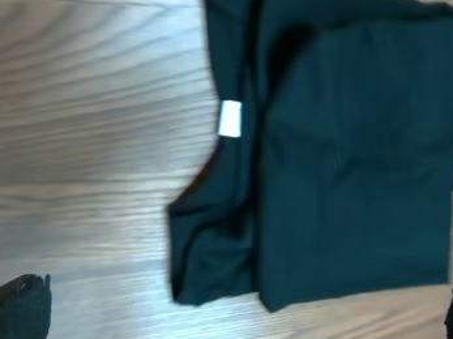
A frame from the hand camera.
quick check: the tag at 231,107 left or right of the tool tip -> Left.
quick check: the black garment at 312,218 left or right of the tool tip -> Right.
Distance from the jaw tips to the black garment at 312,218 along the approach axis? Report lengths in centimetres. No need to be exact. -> Approximately 21 centimetres.
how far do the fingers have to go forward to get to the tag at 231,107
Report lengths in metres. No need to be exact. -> Approximately 0.23 metres.
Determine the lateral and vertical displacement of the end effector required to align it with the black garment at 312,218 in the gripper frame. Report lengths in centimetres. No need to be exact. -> Right by 5 centimetres; down by 13 centimetres.
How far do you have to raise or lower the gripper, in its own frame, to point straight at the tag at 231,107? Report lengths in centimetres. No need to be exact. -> Down by 4 centimetres.
